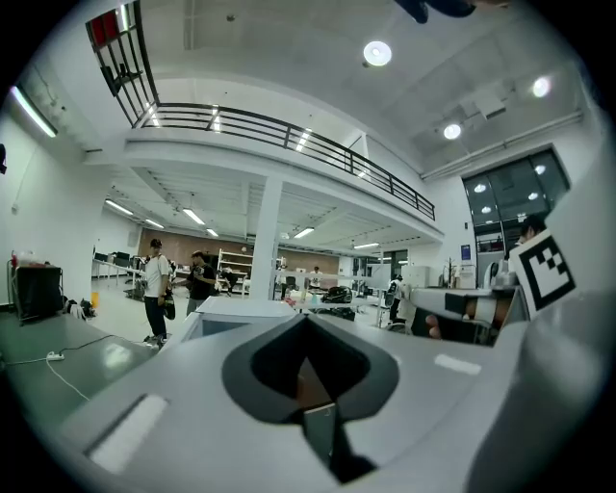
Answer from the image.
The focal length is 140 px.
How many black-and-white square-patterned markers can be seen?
Just one.
For this image, determine the depth of point (430, 247).
13 ft
Quick one: the point at (232, 314) or point (240, 161), which is farther out from the camera?
point (240, 161)
I need to know if point (400, 140) is closer than 5 ft to the camera. True or false?
false
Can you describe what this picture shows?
It is a wide fisheye view of a bright, white two-level workspace with a railed balcony, a central pillar, several people and tables, and a grey gripper in the foreground.
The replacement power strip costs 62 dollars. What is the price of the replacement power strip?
62 dollars.
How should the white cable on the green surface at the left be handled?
Hold it by the plug rather than pulling on the cord, and keep it clear of moving parts.
how far apart the point at (232, 314) and point (430, 200)
21 ft
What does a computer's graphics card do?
It processes and produces the images that are shown on the display.
